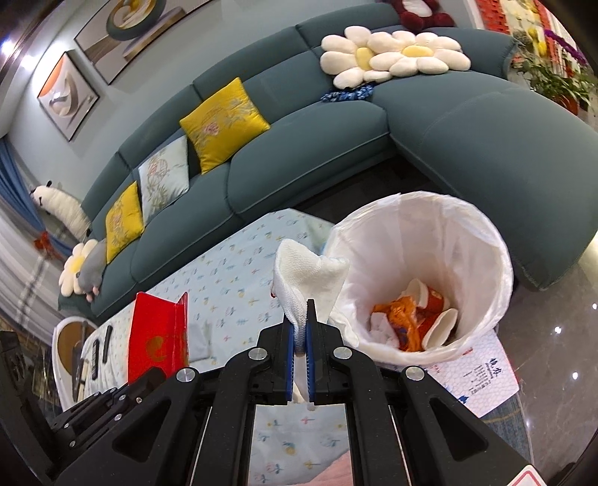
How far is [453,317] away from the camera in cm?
32.6

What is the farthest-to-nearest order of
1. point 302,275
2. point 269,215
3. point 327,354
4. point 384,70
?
point 384,70
point 269,215
point 302,275
point 327,354

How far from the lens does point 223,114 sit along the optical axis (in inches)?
38.31

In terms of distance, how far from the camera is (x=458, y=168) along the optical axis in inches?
17.36

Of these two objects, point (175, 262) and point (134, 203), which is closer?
point (175, 262)

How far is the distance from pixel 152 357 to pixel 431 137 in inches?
28.78

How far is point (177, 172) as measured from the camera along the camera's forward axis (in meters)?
1.05

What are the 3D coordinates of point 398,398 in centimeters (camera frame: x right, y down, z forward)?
(3.2, 4.8, 5.9)

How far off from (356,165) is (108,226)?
157.3 cm

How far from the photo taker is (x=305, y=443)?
0.21m

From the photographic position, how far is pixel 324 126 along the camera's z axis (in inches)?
30.80

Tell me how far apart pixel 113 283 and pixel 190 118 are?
3.435 feet

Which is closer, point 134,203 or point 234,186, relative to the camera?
point 234,186

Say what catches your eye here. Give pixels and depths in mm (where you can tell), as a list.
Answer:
- white-lined trash bin (482,232): 233 mm
- printed sheet (482,378)
- white knit glove (310,277)
- red box (157,337): 147 mm

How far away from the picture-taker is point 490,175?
351 millimetres

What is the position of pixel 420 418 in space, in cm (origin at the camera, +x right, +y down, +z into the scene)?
(3.1, 4.3, 4.3)

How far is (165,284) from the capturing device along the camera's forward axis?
1.864 ft

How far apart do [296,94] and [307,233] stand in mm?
1023
